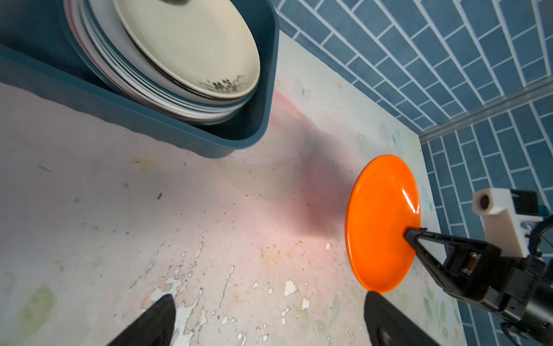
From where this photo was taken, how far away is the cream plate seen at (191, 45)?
Roughly 22.5 centimetres
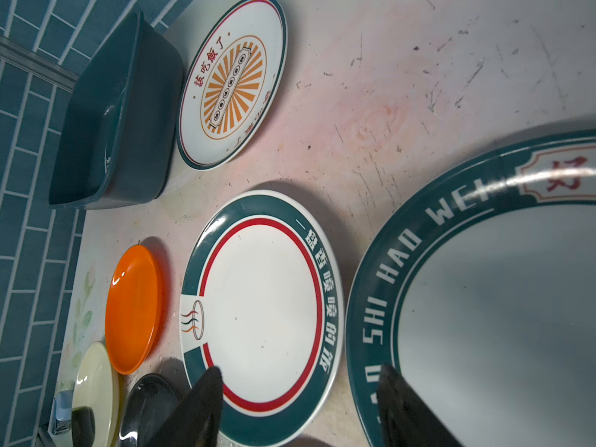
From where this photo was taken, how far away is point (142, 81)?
Roughly 31.5 centimetres
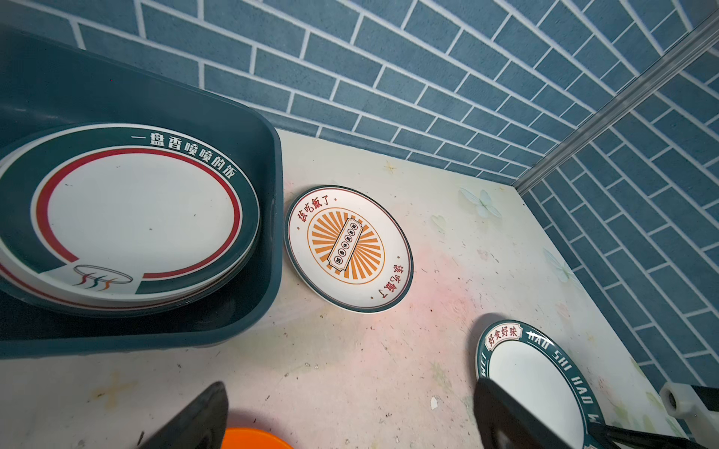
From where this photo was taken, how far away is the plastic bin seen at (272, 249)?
Roughly 21.1 centimetres
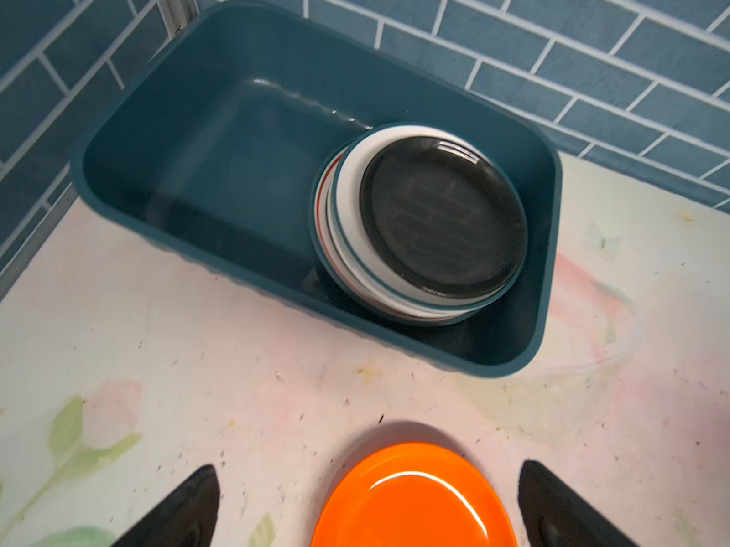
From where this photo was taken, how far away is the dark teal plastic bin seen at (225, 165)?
Roughly 31.6 centimetres
